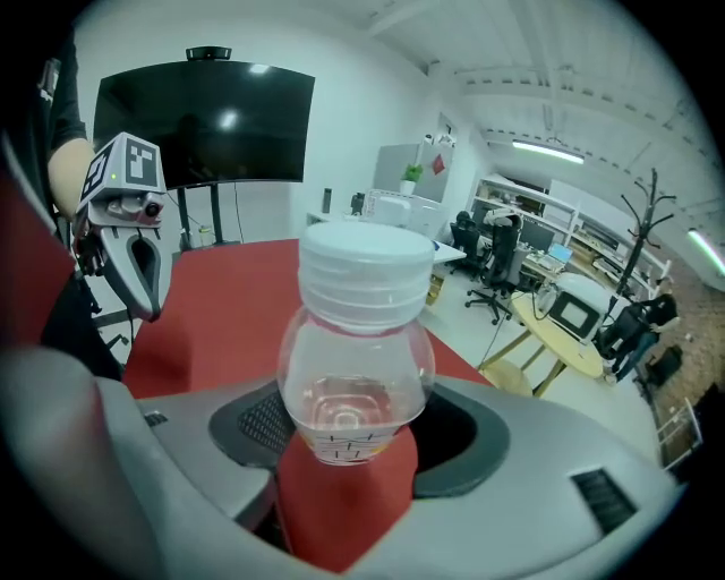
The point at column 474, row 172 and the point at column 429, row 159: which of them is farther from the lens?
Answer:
the point at column 474, row 172
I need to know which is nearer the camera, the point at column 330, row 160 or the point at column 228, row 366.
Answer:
the point at column 228, row 366
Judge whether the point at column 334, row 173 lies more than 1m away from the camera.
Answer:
yes
